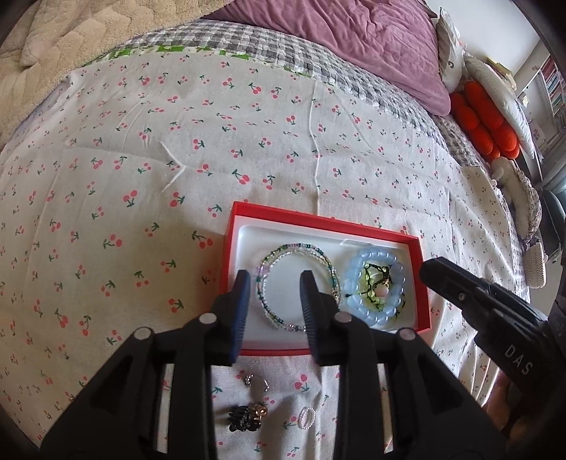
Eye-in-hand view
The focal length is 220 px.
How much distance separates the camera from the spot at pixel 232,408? 4.8 inches
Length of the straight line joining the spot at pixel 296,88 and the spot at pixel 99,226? 11.3 inches
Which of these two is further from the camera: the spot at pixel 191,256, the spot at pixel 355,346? the spot at pixel 191,256
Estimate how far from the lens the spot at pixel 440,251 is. 10.4 inches
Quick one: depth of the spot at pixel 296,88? 10.3 inches
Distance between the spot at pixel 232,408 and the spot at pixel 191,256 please 5.0 inches
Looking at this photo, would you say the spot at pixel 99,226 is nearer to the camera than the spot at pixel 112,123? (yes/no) yes
